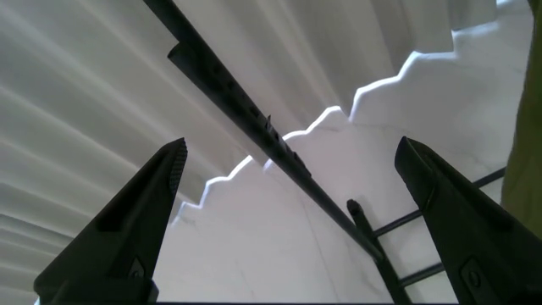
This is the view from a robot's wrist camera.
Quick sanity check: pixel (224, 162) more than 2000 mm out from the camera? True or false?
false
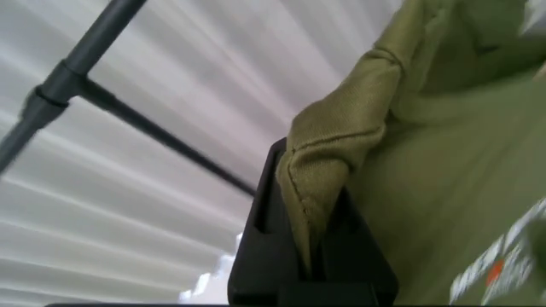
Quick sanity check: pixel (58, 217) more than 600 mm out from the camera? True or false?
true
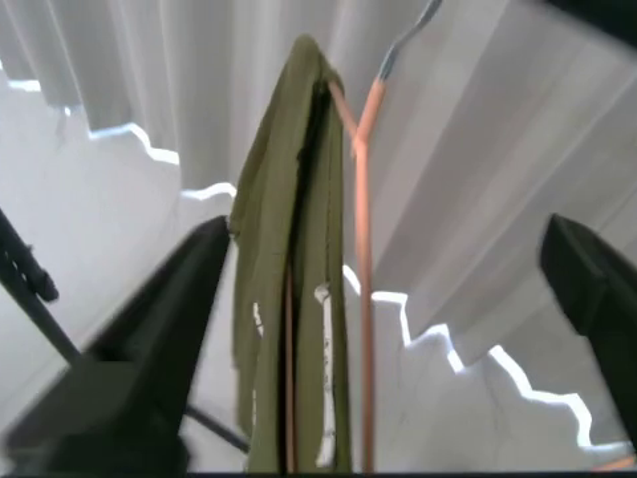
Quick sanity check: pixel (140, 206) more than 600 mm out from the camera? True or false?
true
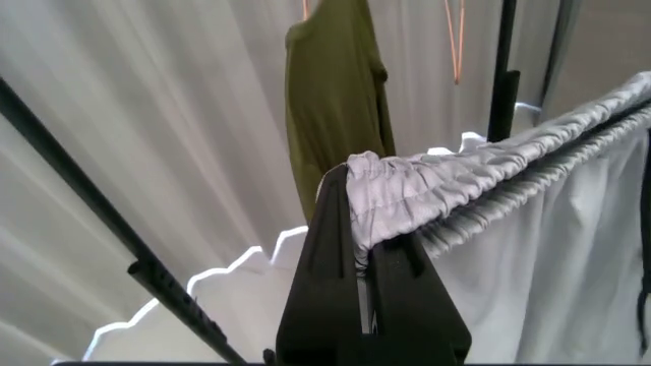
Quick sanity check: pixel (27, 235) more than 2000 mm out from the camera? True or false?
false
